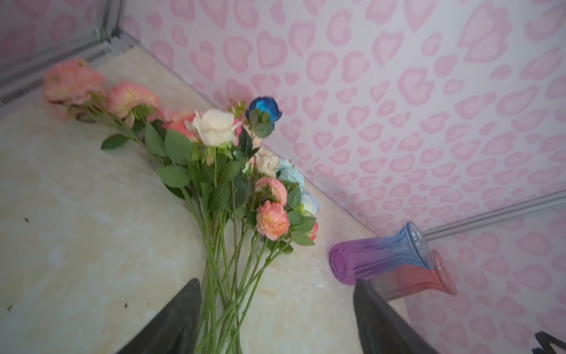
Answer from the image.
> Is the stems at [220, 276] leftward or rightward of the gripper?
left
> How much approach distance remains between the fingertips and the stems at [220, 276]? Use m. Digits only.
0.172
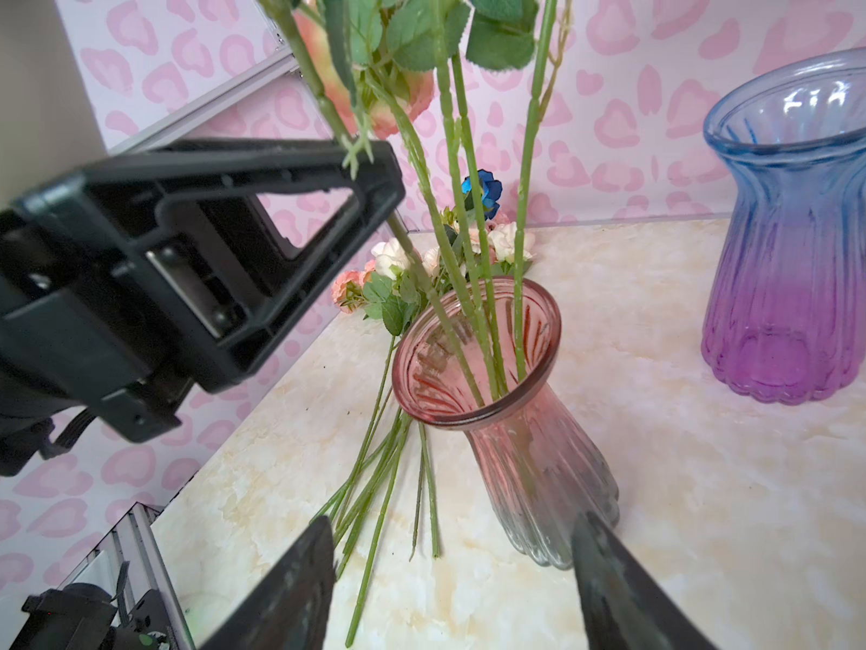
> Is the pink vase at [543, 467] leftward or rightward of the gripper?
right
> How much approach distance remains between the fingertips and the pink vase at [543, 467]? Use m. Digits only.
0.103
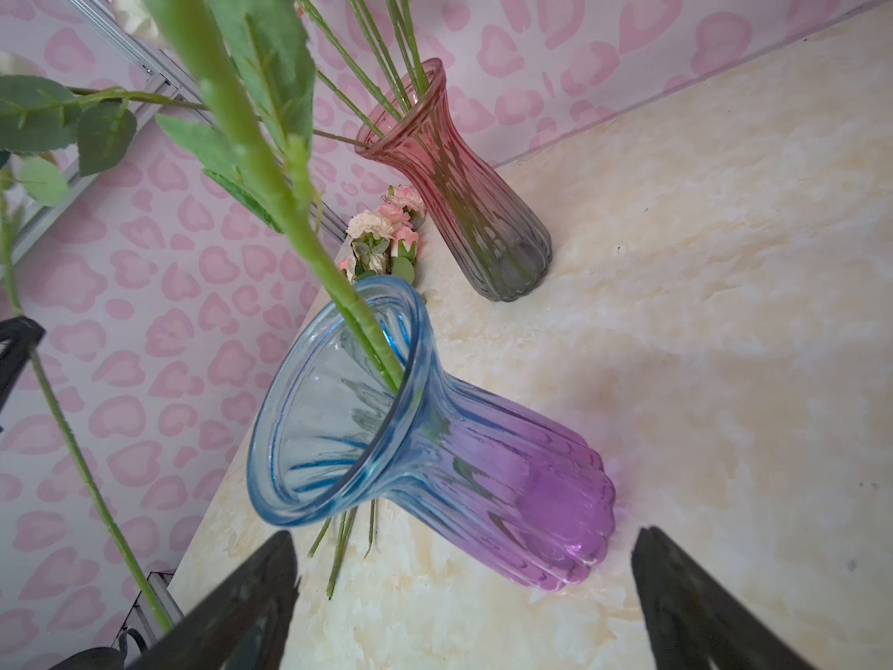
> How much approach distance remains between the fingertips and the blue-and-purple vase? Use m. Digits only.
0.064
